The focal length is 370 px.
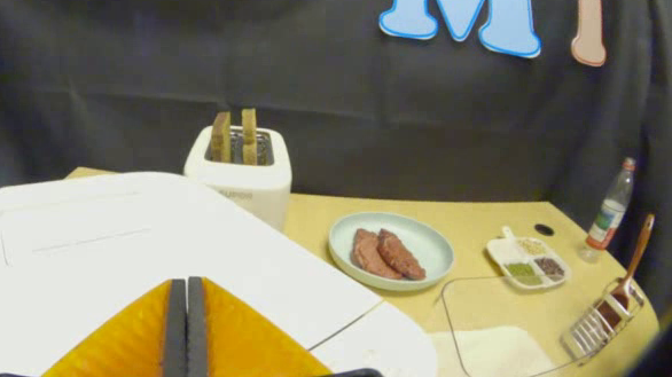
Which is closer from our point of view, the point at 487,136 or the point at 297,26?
the point at 297,26

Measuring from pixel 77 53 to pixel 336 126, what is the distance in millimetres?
595

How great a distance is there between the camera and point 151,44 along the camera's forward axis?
61.6 centimetres

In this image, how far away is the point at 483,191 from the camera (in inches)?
34.86

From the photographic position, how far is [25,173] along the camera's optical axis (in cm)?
67.8

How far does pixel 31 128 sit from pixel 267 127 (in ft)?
1.884

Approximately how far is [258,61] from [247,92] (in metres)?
0.077

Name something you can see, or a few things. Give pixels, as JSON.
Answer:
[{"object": "closed rice cooker", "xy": [88, 258]}]

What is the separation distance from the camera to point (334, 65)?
707 millimetres

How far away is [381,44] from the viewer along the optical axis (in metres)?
0.697

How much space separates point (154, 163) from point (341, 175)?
16.65 inches

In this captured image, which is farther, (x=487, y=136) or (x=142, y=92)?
(x=487, y=136)

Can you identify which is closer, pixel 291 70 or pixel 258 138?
pixel 258 138

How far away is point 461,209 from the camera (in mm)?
863

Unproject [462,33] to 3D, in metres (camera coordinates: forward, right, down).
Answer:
(0.691, 0.300, -0.336)

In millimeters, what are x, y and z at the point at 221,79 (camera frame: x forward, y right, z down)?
(683, -224, -251)

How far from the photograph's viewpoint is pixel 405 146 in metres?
0.801

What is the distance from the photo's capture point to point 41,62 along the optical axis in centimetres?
56.2
